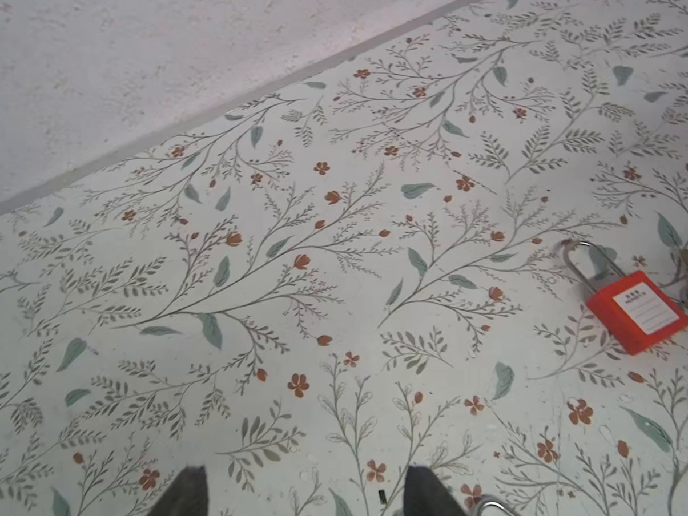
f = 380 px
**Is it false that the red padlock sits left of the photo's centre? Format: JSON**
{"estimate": "yes"}

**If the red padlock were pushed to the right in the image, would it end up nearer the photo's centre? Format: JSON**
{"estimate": "no"}

